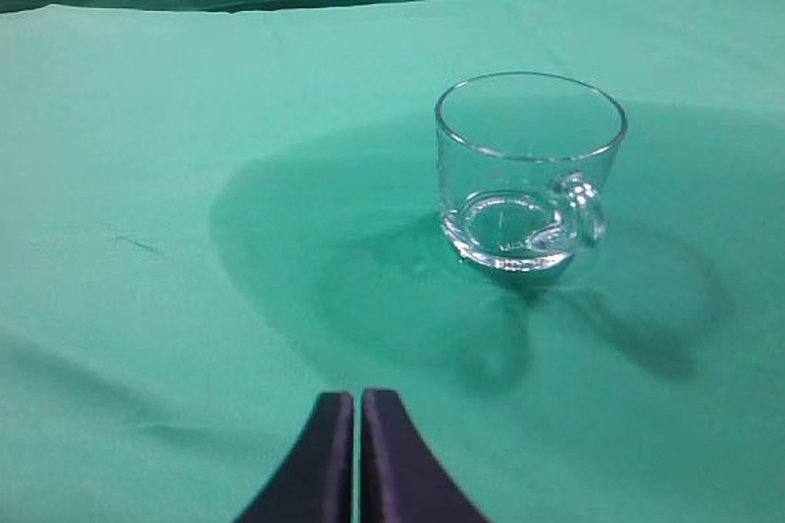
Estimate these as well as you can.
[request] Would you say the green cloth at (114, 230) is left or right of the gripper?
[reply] Left.
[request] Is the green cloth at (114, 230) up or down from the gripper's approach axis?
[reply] Down.
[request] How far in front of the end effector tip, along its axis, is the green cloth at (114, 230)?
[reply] 26cm.
